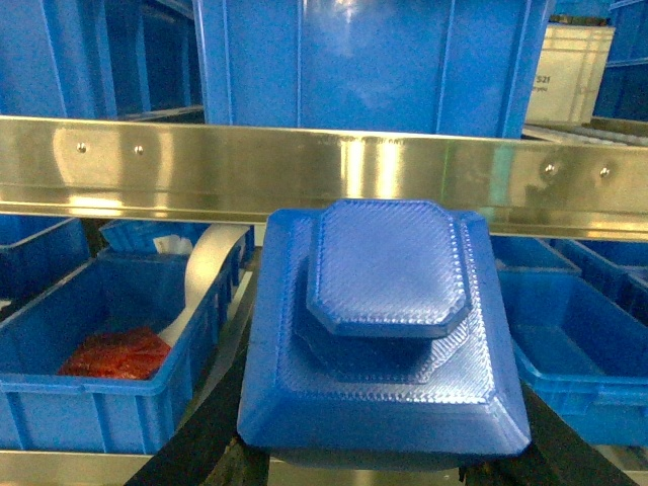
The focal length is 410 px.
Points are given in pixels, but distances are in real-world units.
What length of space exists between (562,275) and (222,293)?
2.866ft

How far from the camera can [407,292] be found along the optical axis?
0.195ft

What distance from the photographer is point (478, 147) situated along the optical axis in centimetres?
39.5

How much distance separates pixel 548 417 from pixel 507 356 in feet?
0.05

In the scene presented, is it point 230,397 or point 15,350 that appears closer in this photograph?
point 230,397

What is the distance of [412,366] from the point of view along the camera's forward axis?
0.06 meters

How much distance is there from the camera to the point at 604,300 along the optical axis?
95.7cm

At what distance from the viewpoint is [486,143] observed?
0.39 m

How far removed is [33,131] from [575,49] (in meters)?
1.11

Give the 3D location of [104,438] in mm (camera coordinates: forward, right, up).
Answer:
(642, -360, -293)

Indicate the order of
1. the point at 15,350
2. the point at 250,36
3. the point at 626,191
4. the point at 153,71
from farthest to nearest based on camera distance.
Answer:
the point at 15,350 → the point at 153,71 → the point at 626,191 → the point at 250,36

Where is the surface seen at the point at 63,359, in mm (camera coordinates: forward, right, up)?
(877, -581, -230)

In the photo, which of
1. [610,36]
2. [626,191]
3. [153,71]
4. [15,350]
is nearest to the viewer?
[626,191]

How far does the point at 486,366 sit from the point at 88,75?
0.47 meters

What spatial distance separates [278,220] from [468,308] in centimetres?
3.6

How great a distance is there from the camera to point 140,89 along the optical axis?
50.2cm

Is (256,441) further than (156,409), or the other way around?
(156,409)

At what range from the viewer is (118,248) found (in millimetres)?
1065

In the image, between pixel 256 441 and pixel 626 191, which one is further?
pixel 626 191

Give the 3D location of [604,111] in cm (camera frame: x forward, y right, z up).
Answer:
(119.9, 80.0, 41.9)

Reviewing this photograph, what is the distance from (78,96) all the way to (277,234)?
1.419ft

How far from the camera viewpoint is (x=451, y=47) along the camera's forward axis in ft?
1.22

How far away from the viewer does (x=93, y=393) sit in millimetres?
610
